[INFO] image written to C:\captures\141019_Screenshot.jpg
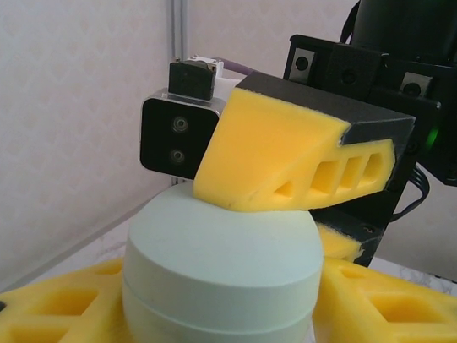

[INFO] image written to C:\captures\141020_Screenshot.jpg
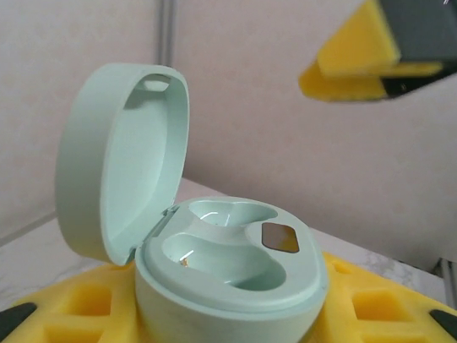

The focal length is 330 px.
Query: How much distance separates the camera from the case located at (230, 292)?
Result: Approx. 0.054m.
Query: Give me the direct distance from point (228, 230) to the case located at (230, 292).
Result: Approx. 0.025m.
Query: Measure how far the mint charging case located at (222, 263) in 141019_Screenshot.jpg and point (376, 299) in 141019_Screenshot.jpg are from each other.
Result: Approx. 0.033m.
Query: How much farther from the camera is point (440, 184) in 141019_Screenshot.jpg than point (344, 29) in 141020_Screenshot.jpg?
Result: 0.453m.
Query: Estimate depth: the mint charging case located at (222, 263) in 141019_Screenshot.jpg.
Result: Approx. 0.054m.
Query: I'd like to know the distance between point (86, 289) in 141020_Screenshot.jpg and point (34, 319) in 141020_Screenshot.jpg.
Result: Approx. 0.012m.
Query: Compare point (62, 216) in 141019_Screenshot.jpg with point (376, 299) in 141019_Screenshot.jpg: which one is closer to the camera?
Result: Point (376, 299) in 141019_Screenshot.jpg.
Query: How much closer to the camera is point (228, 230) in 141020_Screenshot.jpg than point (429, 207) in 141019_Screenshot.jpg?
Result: 0.569m.
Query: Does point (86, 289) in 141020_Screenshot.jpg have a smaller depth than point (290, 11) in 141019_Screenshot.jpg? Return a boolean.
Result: True
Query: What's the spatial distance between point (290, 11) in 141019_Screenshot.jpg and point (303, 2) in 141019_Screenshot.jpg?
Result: Approx. 0.030m.
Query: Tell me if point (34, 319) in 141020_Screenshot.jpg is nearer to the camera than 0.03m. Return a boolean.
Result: False
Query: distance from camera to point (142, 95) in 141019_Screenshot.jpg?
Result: Approx. 0.738m.
